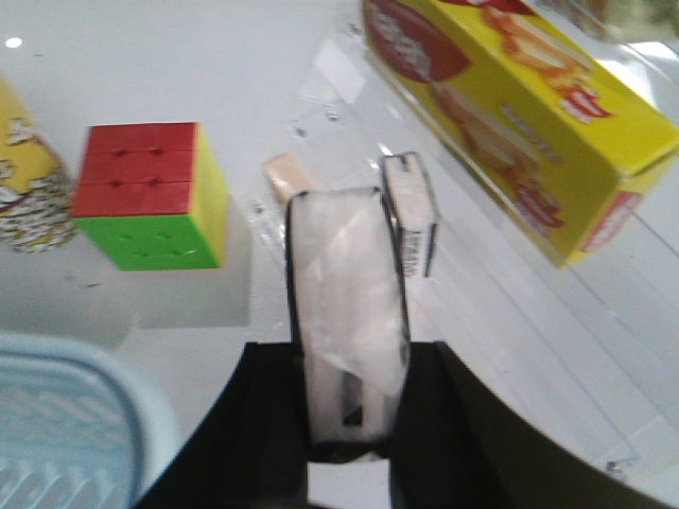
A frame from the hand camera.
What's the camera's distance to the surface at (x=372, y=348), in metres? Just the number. 0.092
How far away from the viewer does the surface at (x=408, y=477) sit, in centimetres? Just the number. 7.7
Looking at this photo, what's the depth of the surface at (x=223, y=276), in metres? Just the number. 0.457
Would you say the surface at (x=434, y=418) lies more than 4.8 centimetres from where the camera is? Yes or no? yes
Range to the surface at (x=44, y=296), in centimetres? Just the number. 45.0
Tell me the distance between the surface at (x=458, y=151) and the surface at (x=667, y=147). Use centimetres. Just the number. 11.8
